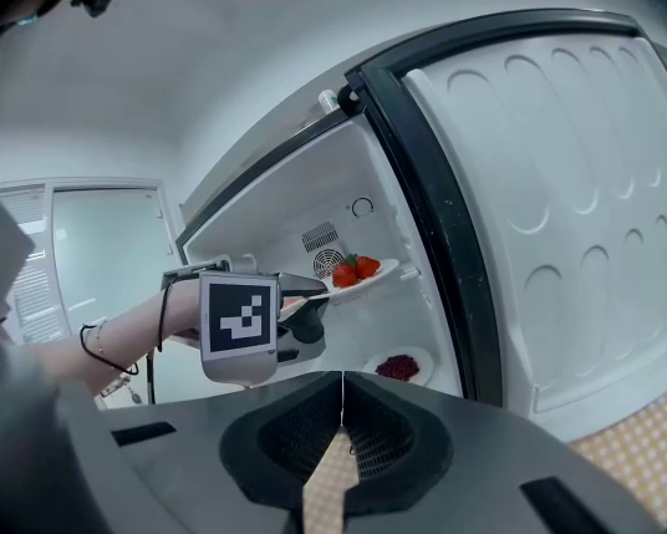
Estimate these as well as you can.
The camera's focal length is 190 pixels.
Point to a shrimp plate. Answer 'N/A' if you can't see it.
N/A

Compare the depth of the strawberry plate and the spot at pixel (193, 370); which is closer to the camera? Answer in a sentence. Answer 'N/A' if you can't see it.
Between the strawberry plate and the spot at pixel (193, 370), the lens is nearest to the strawberry plate.

How far does the camera sit from the spot at pixel (462, 283)? In metres, please. A rough figure will do. Answer in a sentence.
The spot at pixel (462, 283) is at a depth of 0.13 meters.

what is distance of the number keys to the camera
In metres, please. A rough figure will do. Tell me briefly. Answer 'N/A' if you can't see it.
N/A

